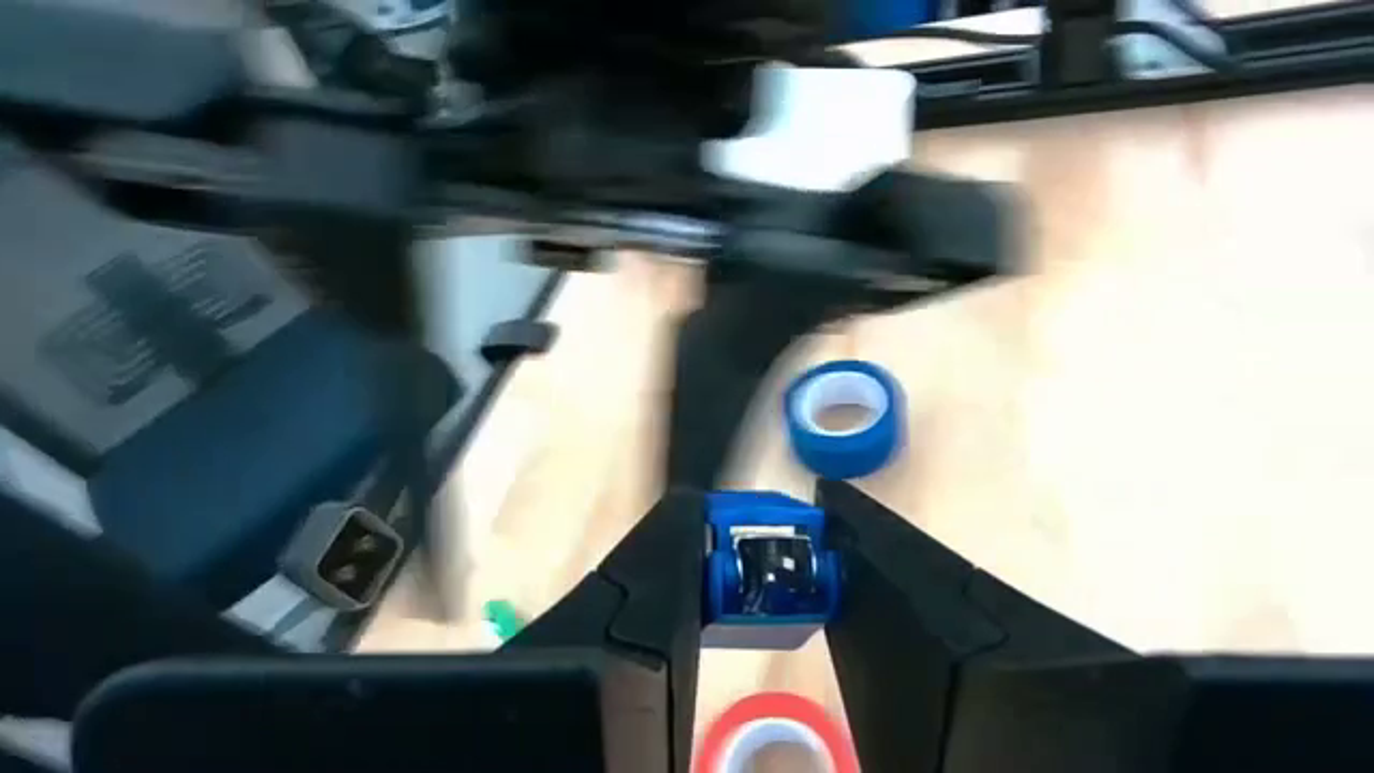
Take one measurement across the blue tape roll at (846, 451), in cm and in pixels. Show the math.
Real size ≈ 5.8 cm
Opposite edges: (786, 419), (904, 419)
Apparent size = 904 - 786 = 118 px
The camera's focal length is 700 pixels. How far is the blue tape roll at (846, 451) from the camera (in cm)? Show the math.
Distance from the camera = focal length × real size / apparent size = 700 × 5.8 / 118 = 34.4 cm
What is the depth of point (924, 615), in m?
0.065
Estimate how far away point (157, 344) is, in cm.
111.6
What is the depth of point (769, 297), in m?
0.134
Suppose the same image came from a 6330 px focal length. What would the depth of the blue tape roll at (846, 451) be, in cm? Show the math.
Distance from the camera = focal length × real size / apparent size = 6330 × 5.8 / 118 = 311.1 cm
